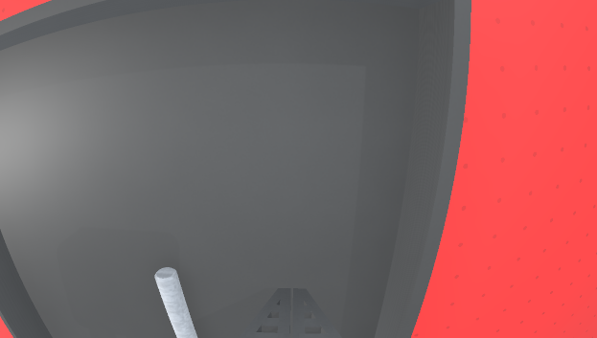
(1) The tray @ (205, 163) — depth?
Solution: ~96 mm
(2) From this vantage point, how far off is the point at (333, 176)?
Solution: ~97 mm
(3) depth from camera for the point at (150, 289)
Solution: ~114 mm
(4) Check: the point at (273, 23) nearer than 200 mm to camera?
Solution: Yes
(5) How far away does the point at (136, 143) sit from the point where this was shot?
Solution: ~94 mm
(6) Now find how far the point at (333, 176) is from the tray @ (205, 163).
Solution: ~40 mm
